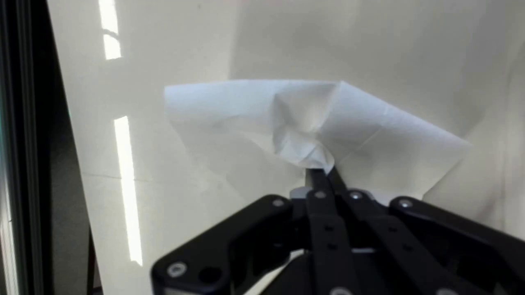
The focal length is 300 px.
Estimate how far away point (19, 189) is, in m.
0.29
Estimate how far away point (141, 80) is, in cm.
16.5
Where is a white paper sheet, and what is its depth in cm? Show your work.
Pixel: (263, 128)
Edge pixels: (181, 139), (468, 143)
Size in the image = √((468 - 181)² + (143 - 139)²) = 287 px
Real size ≈ 16.5 cm
Distance = focal length × real size / size in the image = 300 × 16.5 / 287 = 17.2 cm
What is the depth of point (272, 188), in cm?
18.6
